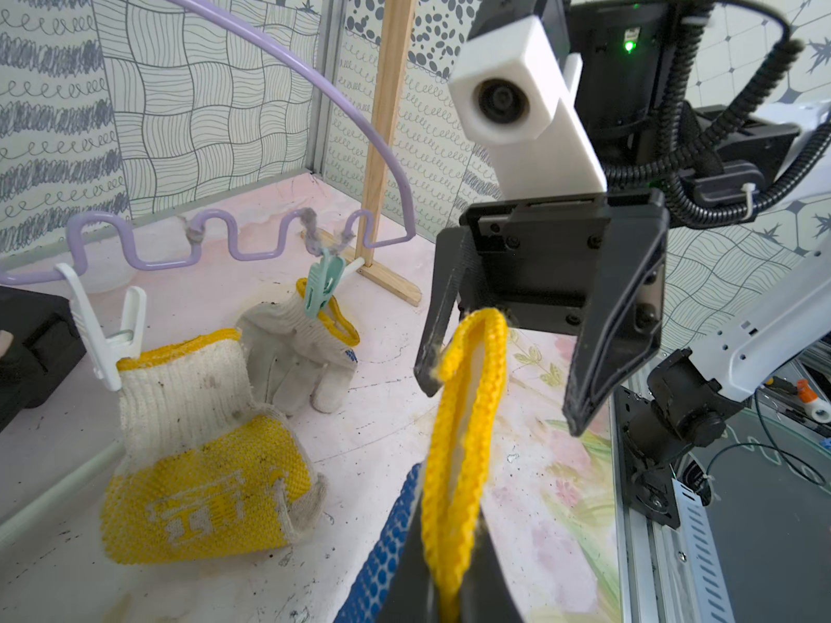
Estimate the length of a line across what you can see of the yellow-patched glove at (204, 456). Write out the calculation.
Real size ~ 14.1 cm
Opposite edges: (186, 342), (220, 556)
Size in pixels = sqrt((220 - 186)**2 + (556 - 342)**2) = 217 px
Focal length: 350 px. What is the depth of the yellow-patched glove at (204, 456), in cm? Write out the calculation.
Depth = focal length * real size / size in pixels = 350 * 14.1 / 217 = 22.7 cm
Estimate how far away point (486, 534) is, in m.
0.074
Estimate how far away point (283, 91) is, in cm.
65.1
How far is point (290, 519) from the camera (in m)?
0.284
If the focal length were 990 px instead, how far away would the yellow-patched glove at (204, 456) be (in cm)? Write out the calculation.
Depth = focal length * real size / size in pixels = 990 * 14.1 / 217 = 64.3 cm
